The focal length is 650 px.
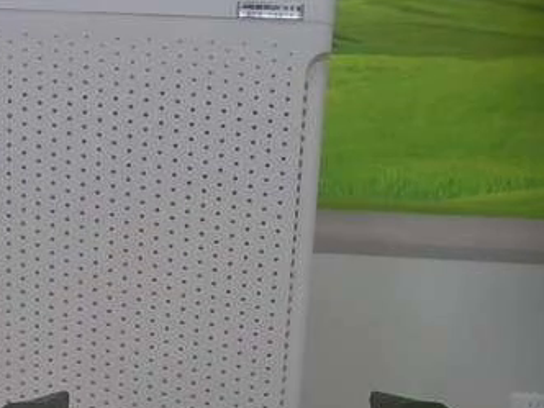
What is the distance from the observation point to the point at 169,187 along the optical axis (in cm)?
71.4

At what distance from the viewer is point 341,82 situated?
1.235 metres

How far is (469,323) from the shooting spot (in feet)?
4.249

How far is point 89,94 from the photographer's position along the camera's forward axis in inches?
27.54

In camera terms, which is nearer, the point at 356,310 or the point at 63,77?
the point at 63,77

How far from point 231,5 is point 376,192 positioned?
63.8 cm

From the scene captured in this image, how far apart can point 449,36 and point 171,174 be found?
0.733 meters

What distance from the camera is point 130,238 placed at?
0.717 metres

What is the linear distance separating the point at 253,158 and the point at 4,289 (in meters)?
0.324

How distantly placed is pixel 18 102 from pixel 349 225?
0.728 m

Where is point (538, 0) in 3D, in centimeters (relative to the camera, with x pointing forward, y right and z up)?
(124.7, 46.9, 35.9)

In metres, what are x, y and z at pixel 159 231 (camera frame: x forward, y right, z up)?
(0.718, -0.127, -0.032)

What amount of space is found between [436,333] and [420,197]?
270 millimetres

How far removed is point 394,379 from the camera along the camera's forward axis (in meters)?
1.297

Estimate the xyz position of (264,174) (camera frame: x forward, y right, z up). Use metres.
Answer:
(0.719, -0.010, 0.031)

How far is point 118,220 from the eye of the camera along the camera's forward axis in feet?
2.343

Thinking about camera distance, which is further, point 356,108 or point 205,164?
point 356,108

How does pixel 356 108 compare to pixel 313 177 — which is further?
pixel 356 108

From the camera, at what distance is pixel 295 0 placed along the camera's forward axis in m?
0.706

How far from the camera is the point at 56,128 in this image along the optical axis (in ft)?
2.298

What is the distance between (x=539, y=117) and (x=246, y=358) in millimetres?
810
